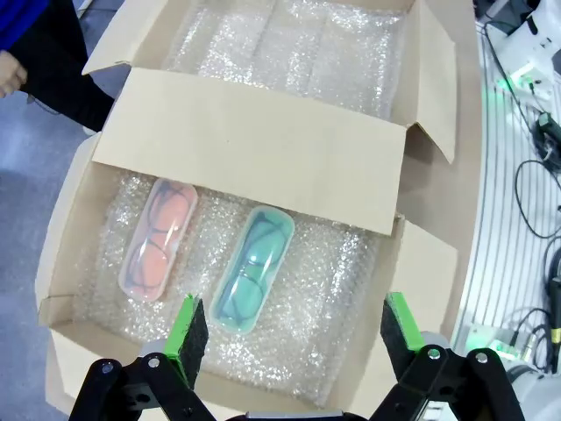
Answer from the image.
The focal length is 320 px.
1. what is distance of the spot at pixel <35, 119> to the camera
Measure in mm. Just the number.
1345
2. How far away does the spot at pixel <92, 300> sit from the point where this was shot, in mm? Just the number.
393
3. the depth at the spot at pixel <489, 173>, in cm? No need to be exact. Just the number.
60
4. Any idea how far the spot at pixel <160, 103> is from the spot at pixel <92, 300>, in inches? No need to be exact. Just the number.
11
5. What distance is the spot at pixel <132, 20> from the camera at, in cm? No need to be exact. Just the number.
37
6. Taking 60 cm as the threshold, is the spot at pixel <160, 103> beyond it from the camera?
no
